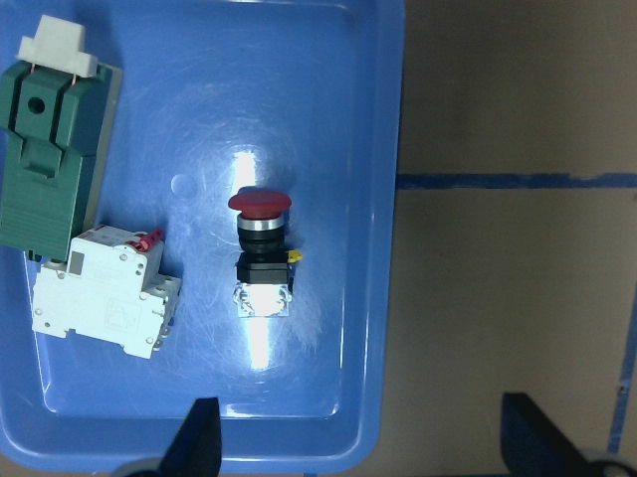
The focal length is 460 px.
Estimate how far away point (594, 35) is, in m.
0.285
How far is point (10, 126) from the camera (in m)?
0.244
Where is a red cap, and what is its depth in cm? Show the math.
Location: (257, 204)
Edge pixels: (228, 204), (290, 204)
Size in pixels = 290 − 228 = 62 px
Real size ≈ 3.7 cm
Depth = focal length × real size / size in pixels = 460 × 3.7 / 62 = 27.5 cm
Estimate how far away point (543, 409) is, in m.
0.353
